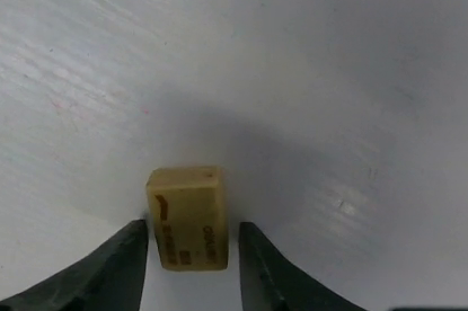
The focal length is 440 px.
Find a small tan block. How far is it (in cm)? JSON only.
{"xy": [187, 202], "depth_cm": 13.0}
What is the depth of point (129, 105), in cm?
13.0
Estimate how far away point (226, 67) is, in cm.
12.2
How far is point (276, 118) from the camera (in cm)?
12.8
